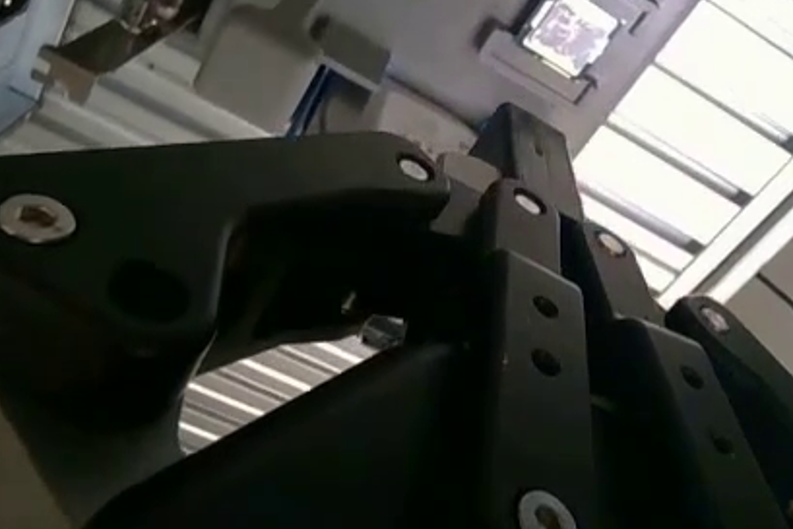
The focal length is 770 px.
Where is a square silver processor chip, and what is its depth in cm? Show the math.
Position in the image: (567, 30)
Opposite edges: (537, 8), (599, 54)
Size in pixels = √((599 - 537)² + (54 - 8)²) = 77 px
Physical size ≈ 3.5 cm
Depth = focal length × physical size / size in pixels = 770 × 3.5 / 77 = 35.0 cm
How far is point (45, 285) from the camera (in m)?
0.064
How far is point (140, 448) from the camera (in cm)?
6.8
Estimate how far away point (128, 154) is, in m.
0.085
